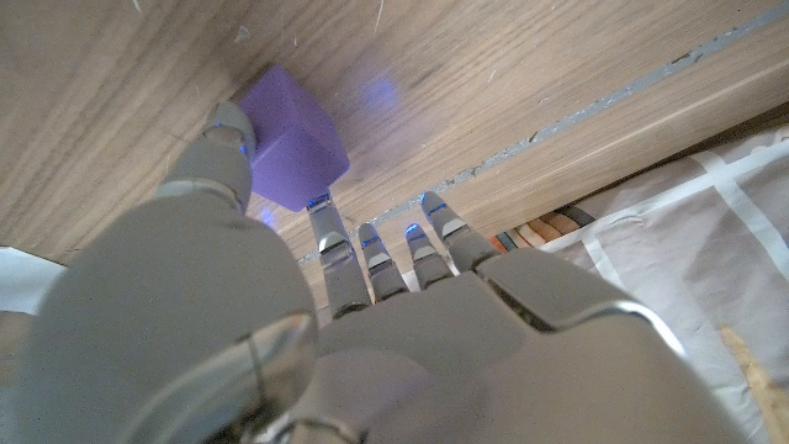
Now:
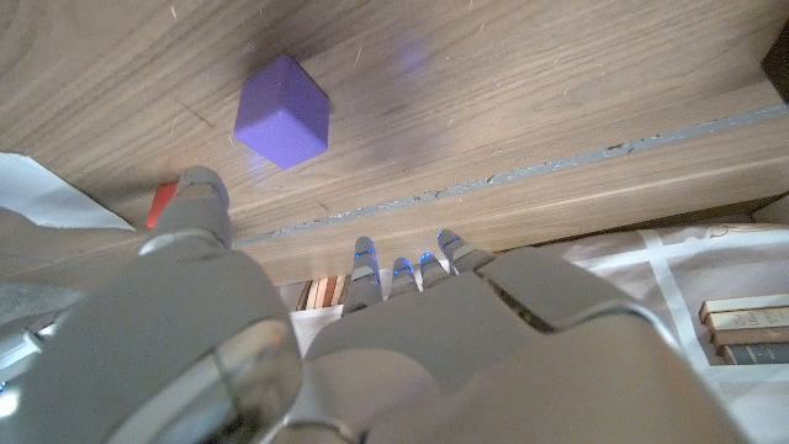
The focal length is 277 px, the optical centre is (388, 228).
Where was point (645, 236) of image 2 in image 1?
[701, 159]
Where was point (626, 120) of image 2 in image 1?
[701, 16]
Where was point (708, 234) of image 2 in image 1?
[778, 138]
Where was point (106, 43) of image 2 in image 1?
[60, 74]
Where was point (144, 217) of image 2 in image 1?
hidden
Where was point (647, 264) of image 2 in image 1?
[712, 189]
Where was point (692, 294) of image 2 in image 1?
[775, 209]
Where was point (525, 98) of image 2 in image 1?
[583, 17]
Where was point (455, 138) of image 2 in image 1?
[496, 96]
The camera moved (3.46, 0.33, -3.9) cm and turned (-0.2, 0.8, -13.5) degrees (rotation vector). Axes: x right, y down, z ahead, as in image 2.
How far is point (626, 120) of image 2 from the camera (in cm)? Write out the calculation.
Match in image 1: (701, 16)
Lens distortion: small, but non-square pixels can throw off triangulation
Depth ≈ 22.5 cm
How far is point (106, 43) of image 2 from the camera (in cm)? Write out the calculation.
Match in image 1: (60, 74)
Lens distortion: small, but non-square pixels can throw off triangulation
Depth ≈ 15.5 cm
